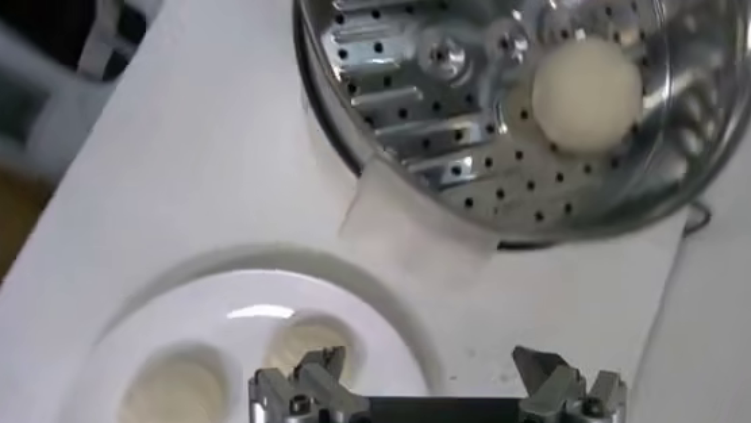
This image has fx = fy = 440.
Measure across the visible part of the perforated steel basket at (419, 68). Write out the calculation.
True size ~ 25.6 cm
Edges: (320, 122), (747, 122)
Apparent size = 747 - 320 = 427 px
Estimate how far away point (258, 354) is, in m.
0.397
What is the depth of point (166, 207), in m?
0.392
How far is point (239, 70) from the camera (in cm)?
41.5
